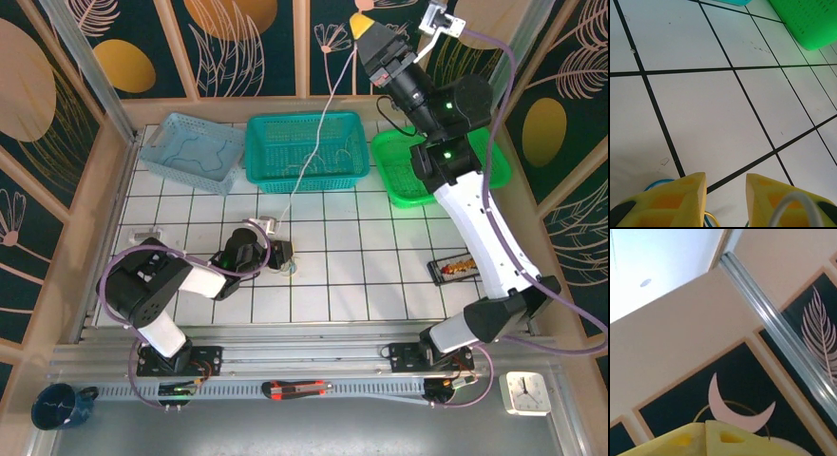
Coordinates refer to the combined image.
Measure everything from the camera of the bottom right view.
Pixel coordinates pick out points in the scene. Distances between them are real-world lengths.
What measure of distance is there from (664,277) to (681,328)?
295.5cm

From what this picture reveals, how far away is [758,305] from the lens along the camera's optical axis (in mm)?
883

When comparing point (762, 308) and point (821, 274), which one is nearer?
point (821, 274)

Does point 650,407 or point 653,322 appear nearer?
point 650,407

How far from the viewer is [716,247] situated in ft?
12.591

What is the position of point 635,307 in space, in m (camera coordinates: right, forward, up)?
(-1.006, 3.829, 0.401)

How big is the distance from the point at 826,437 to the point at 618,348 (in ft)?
1.747

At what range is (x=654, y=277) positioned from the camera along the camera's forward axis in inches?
138.58

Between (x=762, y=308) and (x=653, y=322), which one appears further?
(x=762, y=308)

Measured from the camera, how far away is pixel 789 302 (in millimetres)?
820

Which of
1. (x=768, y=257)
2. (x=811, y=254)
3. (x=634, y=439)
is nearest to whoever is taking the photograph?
(x=811, y=254)

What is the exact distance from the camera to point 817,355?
845mm

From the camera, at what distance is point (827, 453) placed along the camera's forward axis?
2.749 ft

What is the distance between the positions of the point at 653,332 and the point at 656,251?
2412 mm

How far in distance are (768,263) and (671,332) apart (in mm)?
285

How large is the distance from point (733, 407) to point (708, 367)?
0.359 ft

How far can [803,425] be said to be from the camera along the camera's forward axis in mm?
843

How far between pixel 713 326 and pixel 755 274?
0.171 m

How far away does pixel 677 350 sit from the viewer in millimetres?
821

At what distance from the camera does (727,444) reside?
0.261ft

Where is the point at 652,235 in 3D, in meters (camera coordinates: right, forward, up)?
(-0.594, 2.748, 0.889)

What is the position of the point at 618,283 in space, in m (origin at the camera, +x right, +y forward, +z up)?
(-0.998, 3.144, 0.562)

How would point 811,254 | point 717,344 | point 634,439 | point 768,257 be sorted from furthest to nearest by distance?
point 717,344
point 768,257
point 634,439
point 811,254
